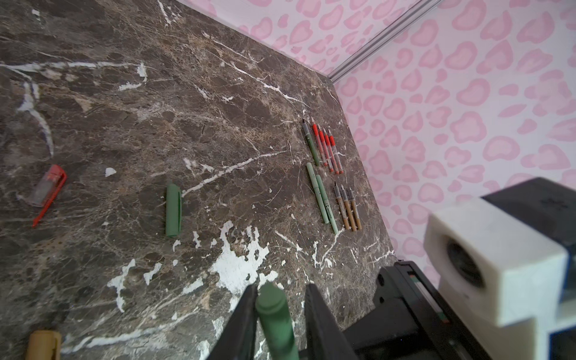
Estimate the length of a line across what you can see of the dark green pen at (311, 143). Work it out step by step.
True span ≈ 12.3 cm
Opposite edges: (302, 119), (319, 165)
Apparent span = √((319 - 302)² + (165 - 119)²) = 49 px
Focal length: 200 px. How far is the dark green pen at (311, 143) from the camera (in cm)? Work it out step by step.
Distance from the camera = focal length · true span / apparent span = 200 · 12.3 / 49 = 50.2 cm
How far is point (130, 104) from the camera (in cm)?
25.1
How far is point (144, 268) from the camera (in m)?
0.212
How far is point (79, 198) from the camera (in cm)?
19.3
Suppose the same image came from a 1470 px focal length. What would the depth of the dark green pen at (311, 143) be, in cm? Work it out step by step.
Distance from the camera = focal length · true span / apparent span = 1470 · 12.3 / 49 = 369.0 cm
